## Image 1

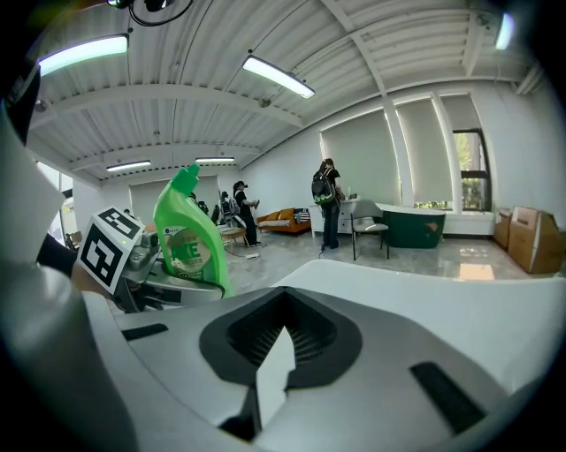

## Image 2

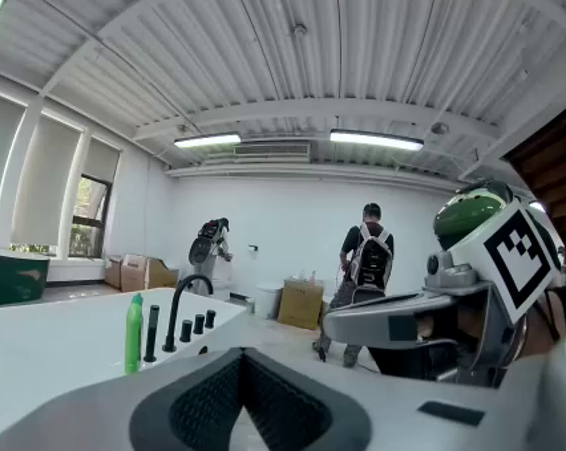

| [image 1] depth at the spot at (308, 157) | 3.2 metres. |
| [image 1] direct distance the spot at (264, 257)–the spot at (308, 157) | 2.6 metres. |
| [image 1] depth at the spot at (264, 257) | 2.4 metres. |
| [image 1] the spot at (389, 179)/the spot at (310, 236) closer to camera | The spot at (389, 179). |
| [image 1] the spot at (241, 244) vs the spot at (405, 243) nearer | The spot at (405, 243). |
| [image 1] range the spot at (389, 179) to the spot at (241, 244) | 3.7 metres. |
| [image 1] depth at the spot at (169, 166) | 3.7 metres. |
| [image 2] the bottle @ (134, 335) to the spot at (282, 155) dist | 3.3 metres. |
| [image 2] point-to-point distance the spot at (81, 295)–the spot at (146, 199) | 2.3 metres. |
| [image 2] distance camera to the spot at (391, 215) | 3.5 metres. |
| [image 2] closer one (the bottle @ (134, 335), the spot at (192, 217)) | The bottle @ (134, 335). |
